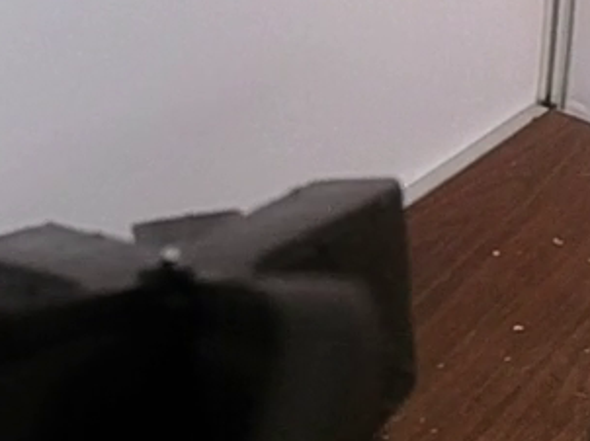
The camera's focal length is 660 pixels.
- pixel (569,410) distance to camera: 0.40m
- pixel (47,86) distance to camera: 0.36m
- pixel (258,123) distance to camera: 0.48m
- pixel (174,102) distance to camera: 0.42m
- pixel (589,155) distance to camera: 0.64m
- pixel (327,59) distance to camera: 0.50m
